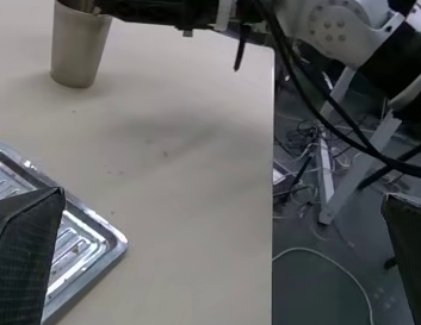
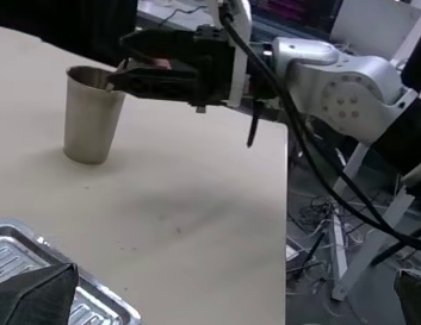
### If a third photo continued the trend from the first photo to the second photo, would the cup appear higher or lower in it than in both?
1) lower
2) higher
1

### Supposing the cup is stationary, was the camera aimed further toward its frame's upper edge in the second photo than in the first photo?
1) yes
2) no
1

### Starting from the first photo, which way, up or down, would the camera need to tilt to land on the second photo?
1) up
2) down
1

